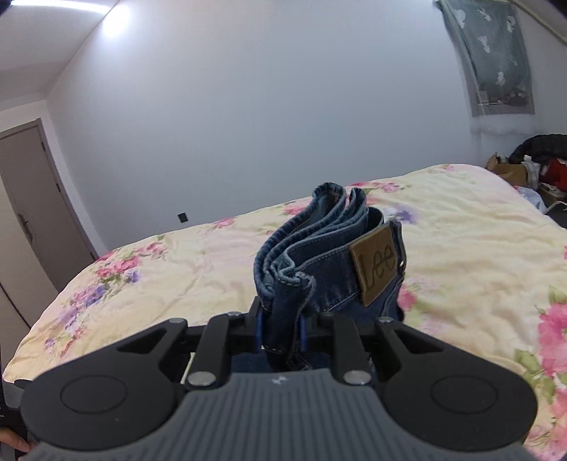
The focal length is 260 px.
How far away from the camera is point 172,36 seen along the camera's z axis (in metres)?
1.511

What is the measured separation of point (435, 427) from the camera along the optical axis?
3.6 cm

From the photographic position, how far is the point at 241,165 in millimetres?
1936

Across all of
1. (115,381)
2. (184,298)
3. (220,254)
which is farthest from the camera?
(220,254)

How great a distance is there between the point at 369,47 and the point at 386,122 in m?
0.568

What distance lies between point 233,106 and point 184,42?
711 mm

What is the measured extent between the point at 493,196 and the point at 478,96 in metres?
1.655

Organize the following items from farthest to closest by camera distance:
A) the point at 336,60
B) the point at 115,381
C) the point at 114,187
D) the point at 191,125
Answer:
the point at 114,187
the point at 191,125
the point at 336,60
the point at 115,381

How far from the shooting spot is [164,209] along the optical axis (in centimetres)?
224.4

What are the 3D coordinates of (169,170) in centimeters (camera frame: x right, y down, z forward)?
(-92.9, -57.0, 204.8)

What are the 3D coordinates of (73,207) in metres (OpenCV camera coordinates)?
(-2.339, -0.348, 2.321)

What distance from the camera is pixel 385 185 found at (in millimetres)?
757

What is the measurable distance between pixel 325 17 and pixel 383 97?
28.16 inches

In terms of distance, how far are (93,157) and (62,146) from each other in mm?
596

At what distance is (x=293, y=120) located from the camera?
1.725 m

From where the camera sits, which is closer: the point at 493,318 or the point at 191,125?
the point at 493,318

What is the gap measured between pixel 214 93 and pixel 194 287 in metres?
1.624

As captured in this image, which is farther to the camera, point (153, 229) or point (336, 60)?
point (153, 229)

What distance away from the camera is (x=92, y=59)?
5.294 feet

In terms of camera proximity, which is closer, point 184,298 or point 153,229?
point 184,298

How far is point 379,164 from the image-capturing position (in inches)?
70.11

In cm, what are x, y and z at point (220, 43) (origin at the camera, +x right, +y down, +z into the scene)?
(-43.3, -141.4, 152.2)

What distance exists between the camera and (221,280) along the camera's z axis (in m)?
0.622
